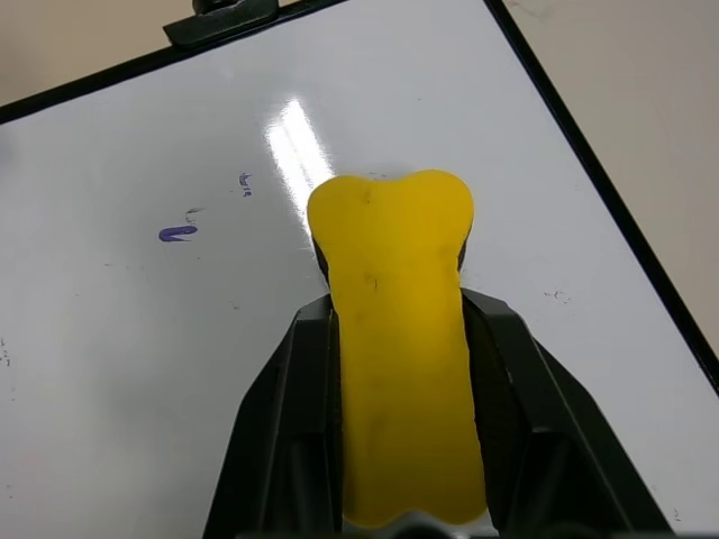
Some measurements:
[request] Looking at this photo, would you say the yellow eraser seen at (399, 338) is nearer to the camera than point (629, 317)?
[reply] Yep.
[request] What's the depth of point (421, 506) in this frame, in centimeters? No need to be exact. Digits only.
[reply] 8
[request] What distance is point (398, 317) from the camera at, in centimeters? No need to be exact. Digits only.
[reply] 8
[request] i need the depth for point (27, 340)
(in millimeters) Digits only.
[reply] 104
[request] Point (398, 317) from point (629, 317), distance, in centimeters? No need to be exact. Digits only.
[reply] 7
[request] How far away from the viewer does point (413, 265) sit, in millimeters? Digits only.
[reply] 88
